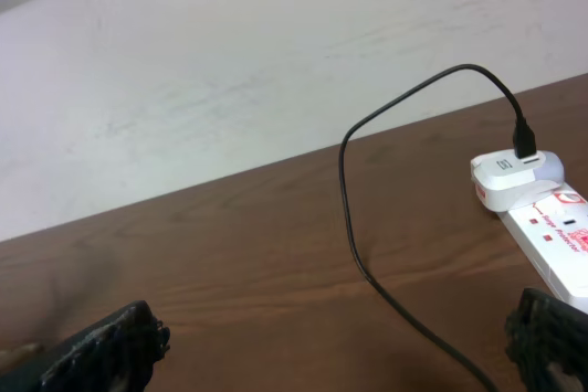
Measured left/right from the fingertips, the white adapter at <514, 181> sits 157mm right.
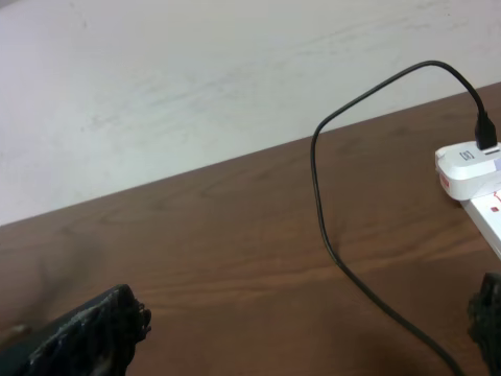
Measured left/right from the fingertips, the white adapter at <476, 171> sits 157mm right.
